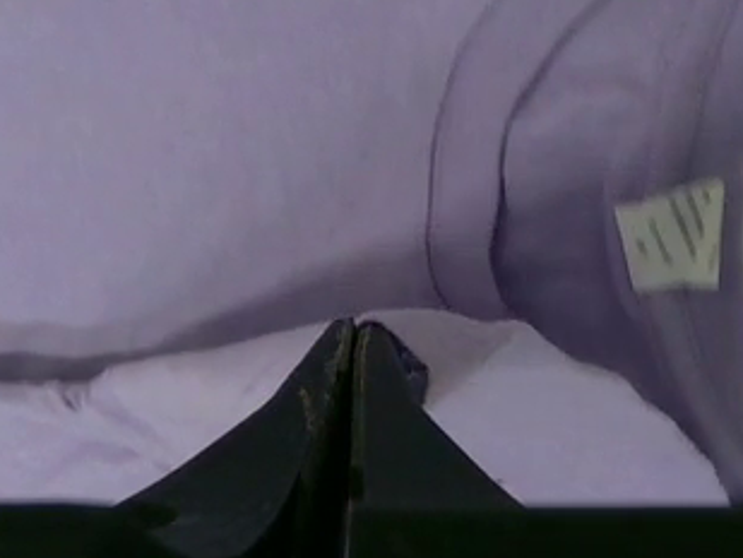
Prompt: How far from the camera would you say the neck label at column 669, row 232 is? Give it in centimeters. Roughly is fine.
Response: 24 cm

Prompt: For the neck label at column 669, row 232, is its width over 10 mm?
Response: yes

